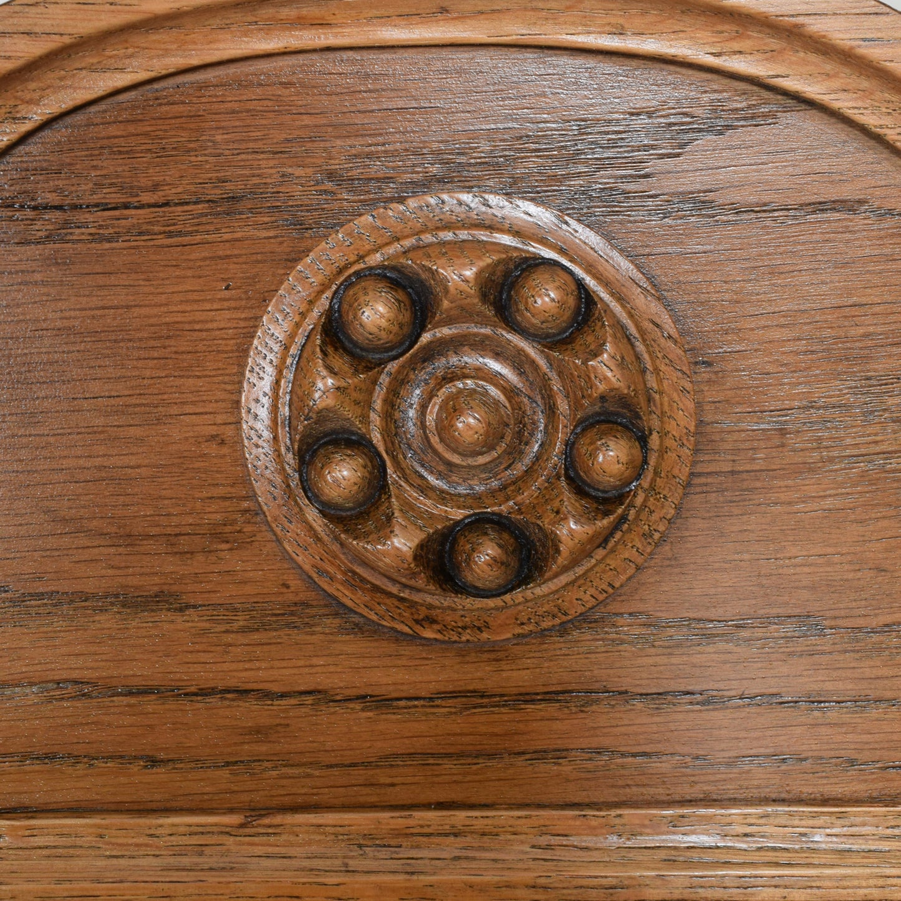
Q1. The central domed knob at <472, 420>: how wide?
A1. 1.4 centimetres

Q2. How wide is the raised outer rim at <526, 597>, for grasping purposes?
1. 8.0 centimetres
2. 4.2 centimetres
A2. 1. 8.0 centimetres

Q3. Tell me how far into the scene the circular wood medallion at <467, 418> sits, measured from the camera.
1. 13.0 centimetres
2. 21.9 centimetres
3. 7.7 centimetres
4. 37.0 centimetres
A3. 2. 21.9 centimetres

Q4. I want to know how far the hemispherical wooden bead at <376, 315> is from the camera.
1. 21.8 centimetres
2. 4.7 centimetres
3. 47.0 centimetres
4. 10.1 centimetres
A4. 1. 21.8 centimetres

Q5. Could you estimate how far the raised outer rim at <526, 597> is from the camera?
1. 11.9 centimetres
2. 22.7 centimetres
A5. 2. 22.7 centimetres

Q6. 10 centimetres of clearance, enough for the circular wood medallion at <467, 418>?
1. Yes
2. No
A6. 1. Yes

